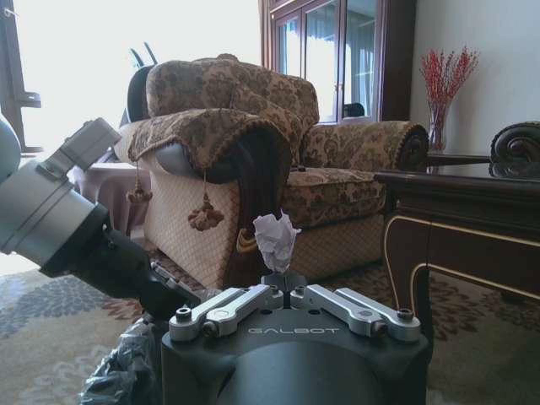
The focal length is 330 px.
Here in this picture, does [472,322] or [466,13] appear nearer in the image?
[472,322]

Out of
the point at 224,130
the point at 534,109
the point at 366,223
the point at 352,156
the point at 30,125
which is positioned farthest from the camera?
the point at 30,125

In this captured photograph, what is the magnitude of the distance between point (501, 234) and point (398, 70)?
253.5cm

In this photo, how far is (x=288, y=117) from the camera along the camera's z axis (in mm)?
1707

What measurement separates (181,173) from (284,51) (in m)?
3.174

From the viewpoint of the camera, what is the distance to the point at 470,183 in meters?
0.593

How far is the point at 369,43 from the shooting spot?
2.761 metres

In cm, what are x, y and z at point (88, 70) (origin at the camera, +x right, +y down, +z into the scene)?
(-161.7, -123.1, 299.8)

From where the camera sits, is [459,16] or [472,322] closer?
[472,322]

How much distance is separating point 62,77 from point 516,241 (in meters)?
3.457

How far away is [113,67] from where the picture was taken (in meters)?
3.097

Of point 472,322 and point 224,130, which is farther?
point 472,322

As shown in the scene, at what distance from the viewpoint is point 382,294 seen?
1.260m

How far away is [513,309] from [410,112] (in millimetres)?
2158

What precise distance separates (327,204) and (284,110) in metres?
0.732

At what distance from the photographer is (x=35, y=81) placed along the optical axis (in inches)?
111.41

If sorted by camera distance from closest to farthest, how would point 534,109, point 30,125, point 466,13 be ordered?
1. point 534,109
2. point 466,13
3. point 30,125

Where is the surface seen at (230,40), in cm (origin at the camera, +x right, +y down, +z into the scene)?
(-37.9, -183.0, 364.7)

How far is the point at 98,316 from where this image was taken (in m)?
1.102

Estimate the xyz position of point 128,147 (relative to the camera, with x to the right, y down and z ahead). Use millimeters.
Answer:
(-555, -235, 1343)

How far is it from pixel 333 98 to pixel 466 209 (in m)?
2.687

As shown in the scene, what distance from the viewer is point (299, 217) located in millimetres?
1136

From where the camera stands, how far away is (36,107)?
289.8 cm
